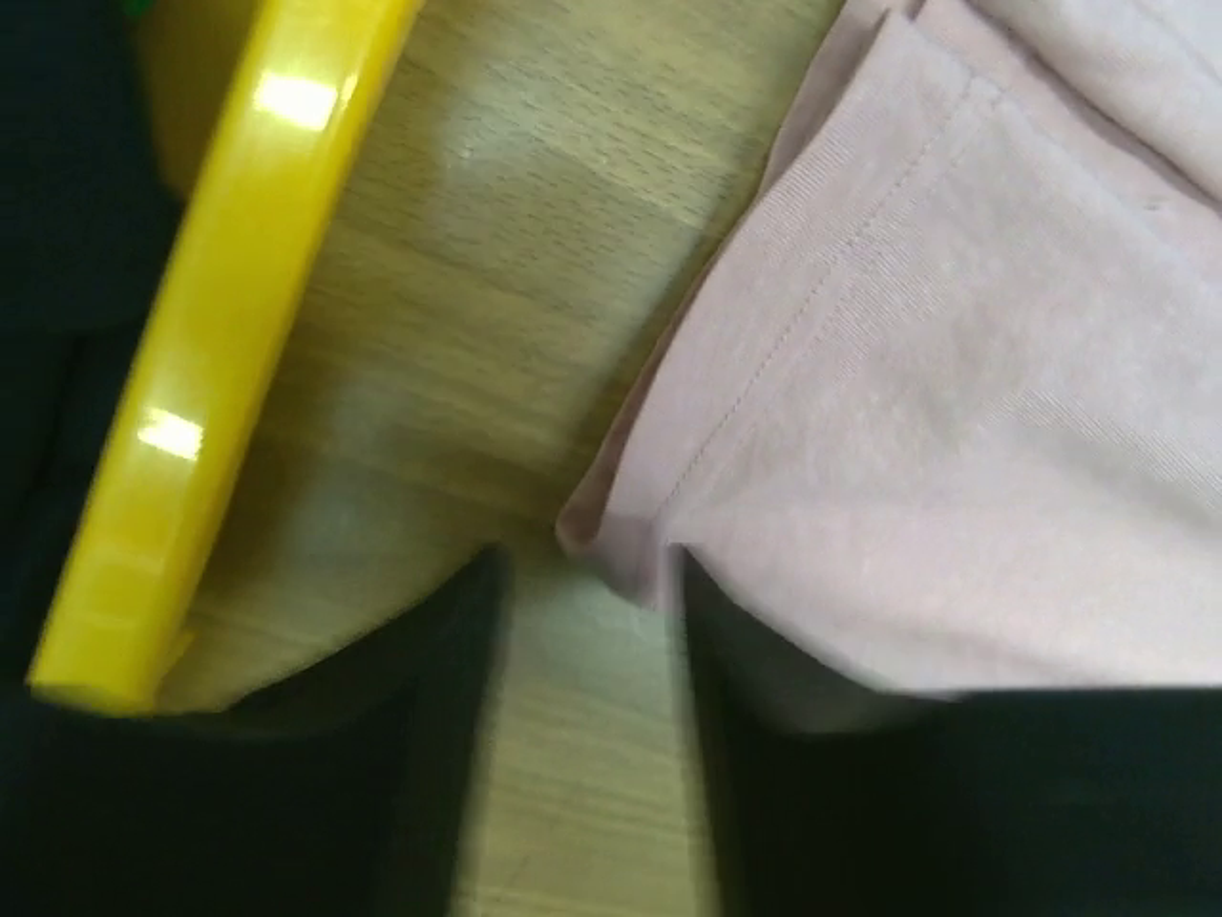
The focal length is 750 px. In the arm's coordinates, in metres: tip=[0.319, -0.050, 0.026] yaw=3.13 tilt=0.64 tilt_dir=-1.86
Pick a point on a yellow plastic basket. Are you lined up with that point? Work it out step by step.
Yellow plastic basket: pixel (316, 58)
Where the gripper would land, going straight down: (575, 542)
Gap right in the picture ≈ -0.035 m
Gap up in the picture ≈ 0.077 m
Picture right, in the arm's axes = (cos(yaw), sin(yaw)) = (cos(3.13), sin(3.13)) = (-1.000, 0.012)
Picture up, in the arm's axes = (-sin(yaw), cos(yaw)) = (-0.012, -1.000)
Move = gap right × picture right + gap up × picture up = -0.035 × (-1.000, 0.012) + 0.077 × (-0.012, -1.000) = (0.034, -0.077) m
Goal = tip + move = (0.319, -0.050) + (0.034, -0.077) = (0.353, -0.127) m
Distance to move = √(0.034² + (-0.077)²) = 0.084 m
Lined up (within 0.02 m)? 0.084 ≥ 0.02, so no
